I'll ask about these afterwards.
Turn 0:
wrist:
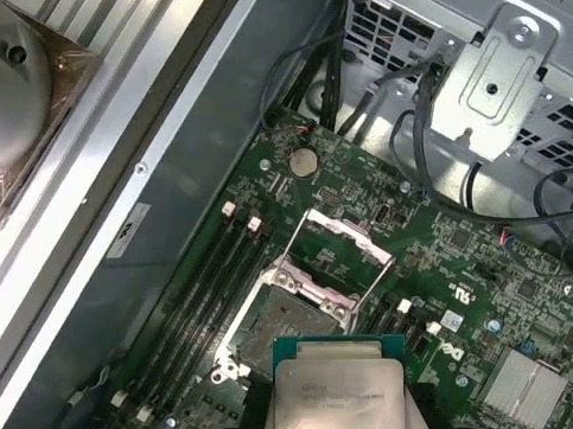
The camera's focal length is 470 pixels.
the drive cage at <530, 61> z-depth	25.0 cm
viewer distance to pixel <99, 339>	28.2 cm
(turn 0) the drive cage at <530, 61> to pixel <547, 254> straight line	14.1 cm
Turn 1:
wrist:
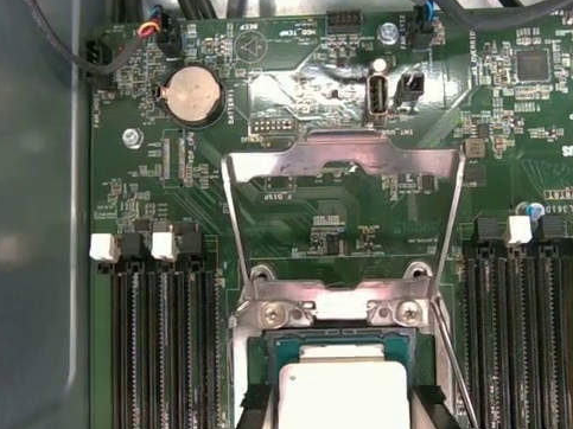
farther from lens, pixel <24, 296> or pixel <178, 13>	pixel <178, 13>
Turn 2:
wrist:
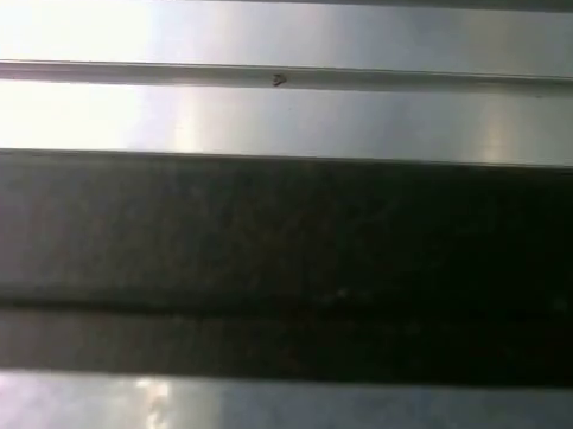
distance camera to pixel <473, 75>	20.0 cm
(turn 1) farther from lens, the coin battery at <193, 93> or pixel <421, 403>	the coin battery at <193, 93>
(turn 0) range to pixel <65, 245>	19.0 cm
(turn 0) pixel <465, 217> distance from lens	31.8 cm
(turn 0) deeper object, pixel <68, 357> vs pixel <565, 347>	pixel <565, 347>
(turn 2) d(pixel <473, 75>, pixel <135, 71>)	14.9 cm
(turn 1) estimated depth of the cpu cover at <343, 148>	16.8 cm
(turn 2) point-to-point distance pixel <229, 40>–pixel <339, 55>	4.9 cm
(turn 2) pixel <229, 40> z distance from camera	21.0 cm
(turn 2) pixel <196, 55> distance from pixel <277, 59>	3.6 cm
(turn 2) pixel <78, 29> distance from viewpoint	21.4 cm
